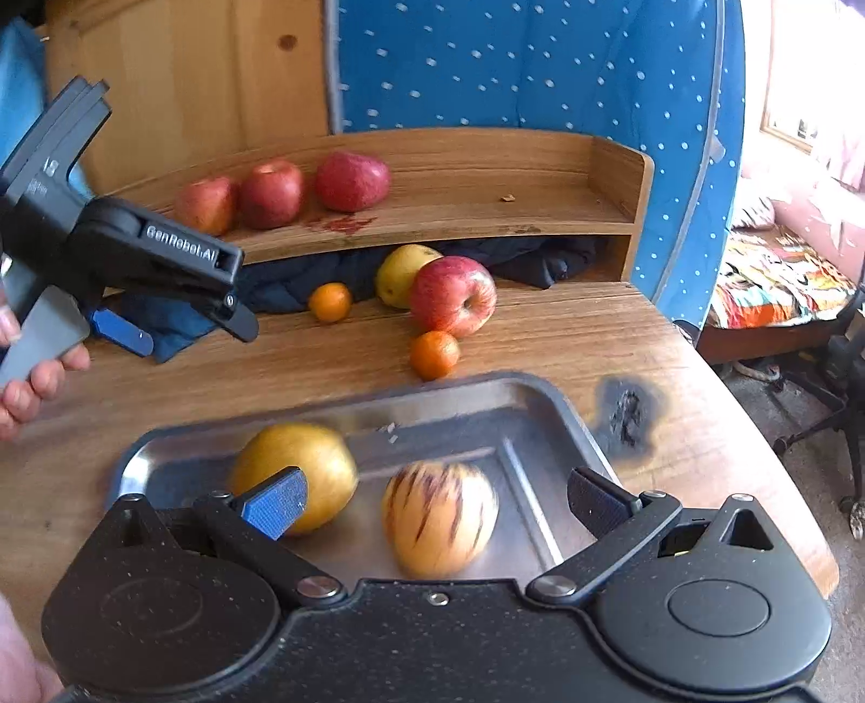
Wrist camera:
how wide would u say the red apple @ (452, 296) is
I need it in cm. No need to be exact. Spell it out.
Answer: Six centimetres
Which is the closer of the two, the yellow pear @ (398, 272) or the steel tray?
Answer: The steel tray
